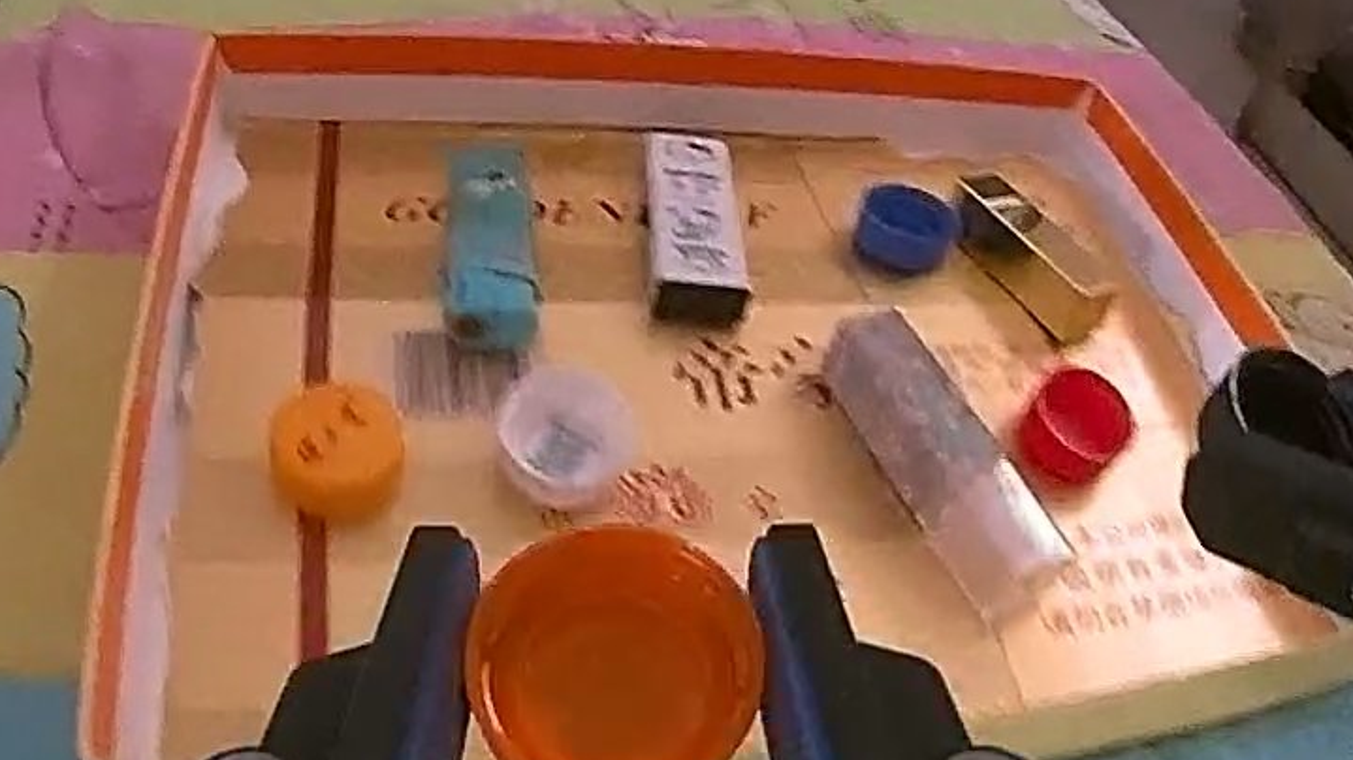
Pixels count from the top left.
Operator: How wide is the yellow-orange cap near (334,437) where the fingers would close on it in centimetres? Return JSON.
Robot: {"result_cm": 3.0}
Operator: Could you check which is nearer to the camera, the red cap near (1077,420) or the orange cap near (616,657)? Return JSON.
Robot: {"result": "orange cap"}
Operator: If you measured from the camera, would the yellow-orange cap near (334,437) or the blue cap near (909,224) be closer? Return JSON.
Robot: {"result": "yellow-orange cap"}
